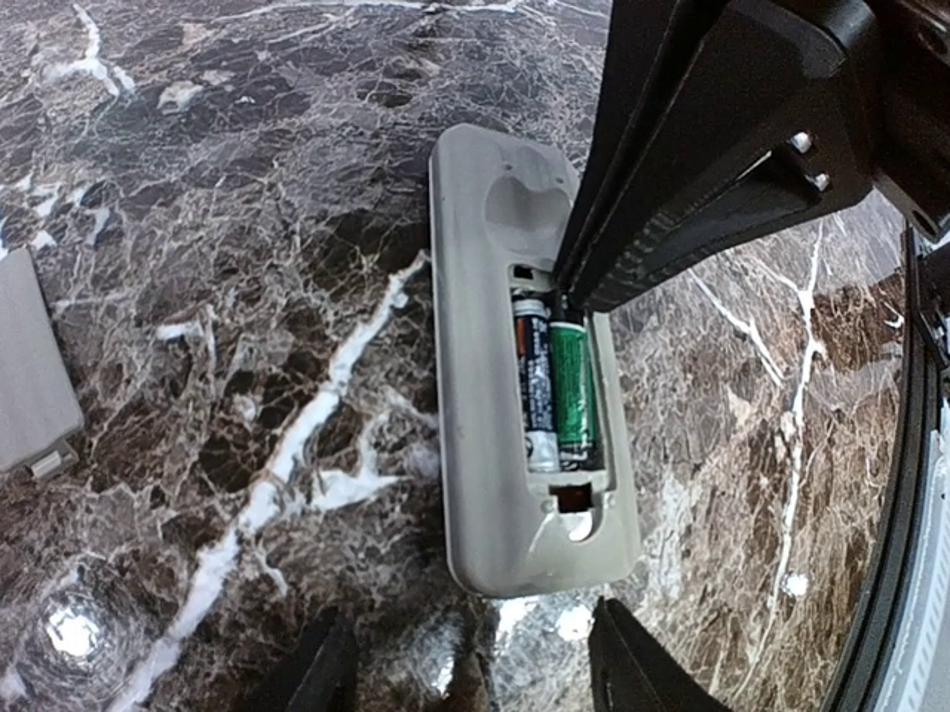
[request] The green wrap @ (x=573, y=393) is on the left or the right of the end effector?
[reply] right
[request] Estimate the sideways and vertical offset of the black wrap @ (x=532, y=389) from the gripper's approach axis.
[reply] right: 1.3 centimeters, then up: 3.4 centimeters
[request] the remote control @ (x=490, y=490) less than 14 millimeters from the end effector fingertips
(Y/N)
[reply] N
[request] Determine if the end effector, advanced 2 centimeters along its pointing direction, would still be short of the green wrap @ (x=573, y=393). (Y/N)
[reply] Y
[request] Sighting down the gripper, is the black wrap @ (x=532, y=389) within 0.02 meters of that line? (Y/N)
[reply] N
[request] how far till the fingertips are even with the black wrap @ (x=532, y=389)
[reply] approximately 4.0 centimeters
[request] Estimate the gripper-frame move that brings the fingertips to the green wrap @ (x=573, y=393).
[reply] right: 2.3 centimeters, then up: 3.2 centimeters, then forward: 4.1 centimeters
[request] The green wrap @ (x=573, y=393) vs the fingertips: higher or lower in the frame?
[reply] higher
